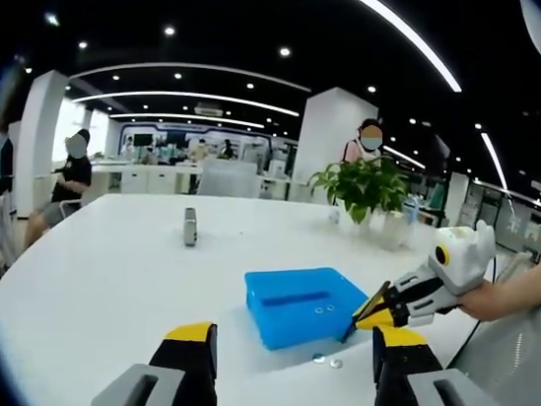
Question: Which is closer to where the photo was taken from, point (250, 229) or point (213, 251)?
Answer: Point (213, 251) is closer.

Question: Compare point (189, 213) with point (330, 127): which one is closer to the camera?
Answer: Point (189, 213) sits closer.

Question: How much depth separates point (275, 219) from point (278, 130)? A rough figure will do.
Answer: Point (278, 130) sits 4.10 meters further back.

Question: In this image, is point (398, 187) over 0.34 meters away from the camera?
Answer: Yes

